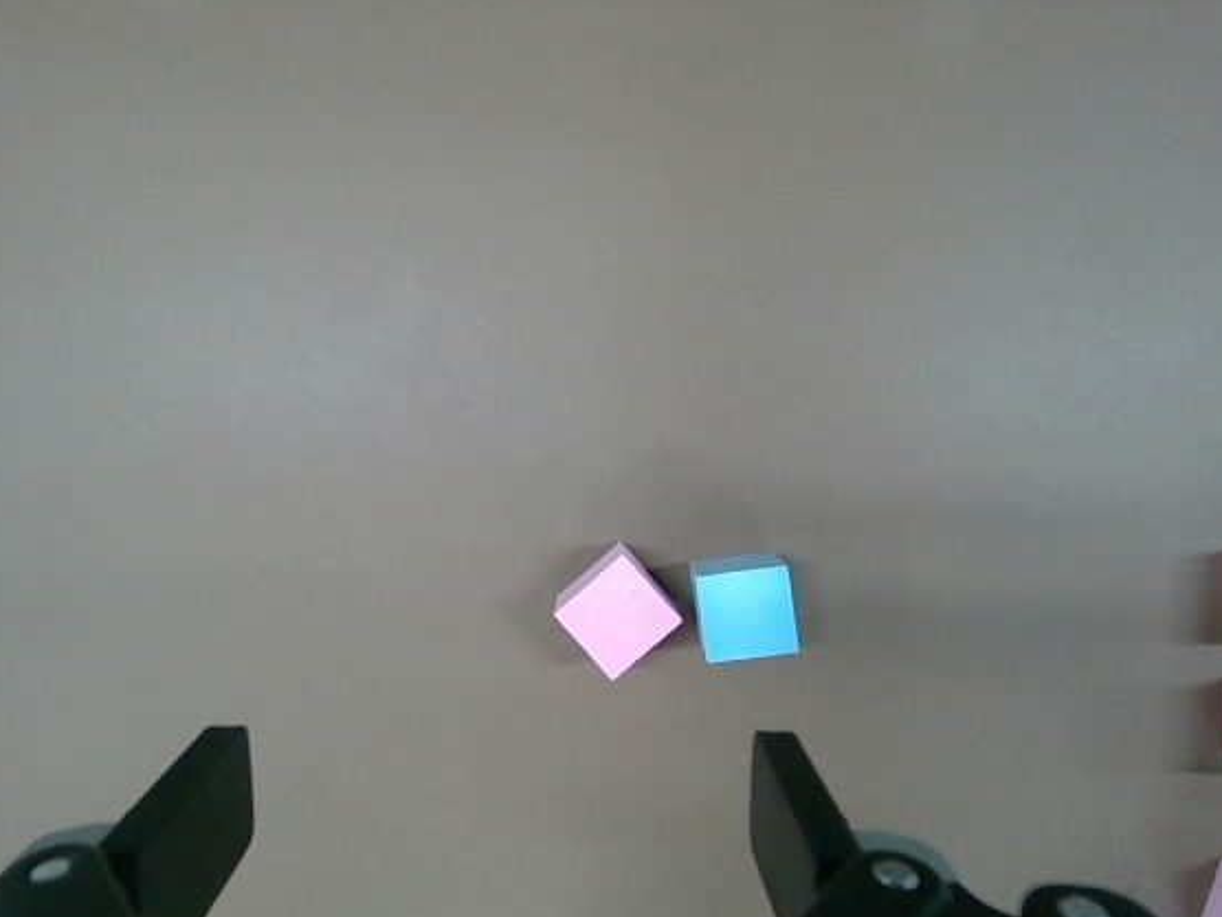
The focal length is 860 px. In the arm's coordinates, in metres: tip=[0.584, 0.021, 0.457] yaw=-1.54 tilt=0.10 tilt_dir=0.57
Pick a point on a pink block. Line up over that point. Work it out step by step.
Pink block: at (618, 610)
Where the gripper would land: (573, 539)
Gap right in the picture: about 0.031 m
Gap up in the picture: about -0.042 m
Picture right, in the arm's axes = (cos(yaw), sin(yaw)) = (cos(-1.54), sin(-1.54)) = (0.031, -1.000)
Picture up, in the arm's axes = (-sin(yaw), cos(yaw)) = (1.000, 0.031)
Move = gap right * picture right + gap up * picture up = 0.031 * (0.031, -1.000) + (-0.042) * (1.000, 0.031) = (-0.041, -0.032) m
Goal = tip + move = (0.584, 0.021) + (-0.041, -0.032) = (0.543, -0.011) m
Length of the move = sqrt((-0.041)^2 + (-0.032)^2) = 0.052 m
Lined up before moving (within 0.02 m)? 0.052 >= 0.02, so no
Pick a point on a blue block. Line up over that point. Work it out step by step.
Blue block: at (746, 610)
Where the gripper would land: (573, 539)
Gap right in the picture: about 0.115 m
Gap up in the picture: about -0.044 m
Picture right, in the arm's axes = (cos(yaw), sin(yaw)) = (cos(-1.54), sin(-1.54)) = (0.031, -1.000)
Picture up, in the arm's axes = (-sin(yaw), cos(yaw)) = (1.000, 0.031)
Move = gap right * picture right + gap up * picture up = 0.115 * (0.031, -1.000) + (-0.044) * (1.000, 0.031) = (-0.040, -0.116) m
Goal = tip + move = (0.584, 0.021) + (-0.040, -0.116) = (0.544, -0.095) m
Length of the move = sqrt((-0.040)^2 + (-0.116)^2) = 0.123 m
Lined up before moving (within 0.02 m)? 0.123 >= 0.02, so no
